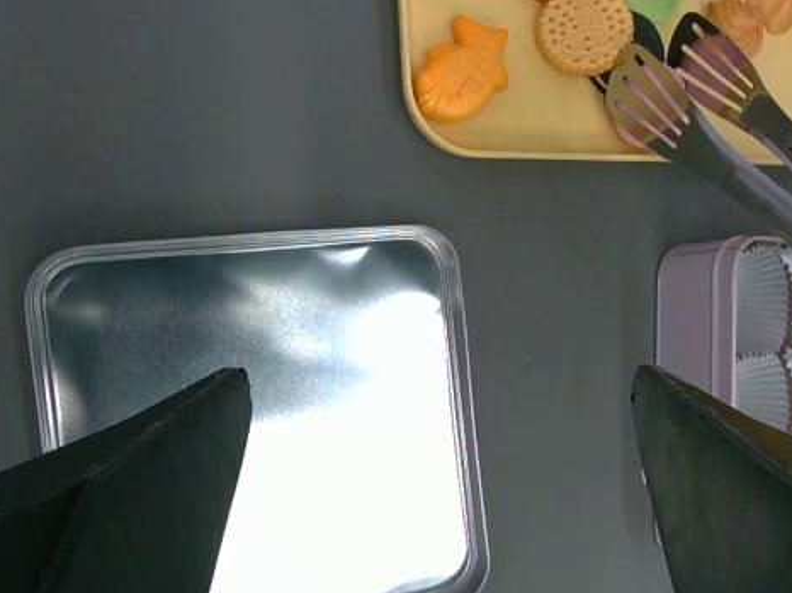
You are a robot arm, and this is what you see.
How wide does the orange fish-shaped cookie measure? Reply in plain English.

Around 0.036 m, I'd say.

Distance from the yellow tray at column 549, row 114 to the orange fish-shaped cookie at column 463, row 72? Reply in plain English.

It comes to 0.061 m.

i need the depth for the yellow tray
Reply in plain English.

Approximately 0.351 m.

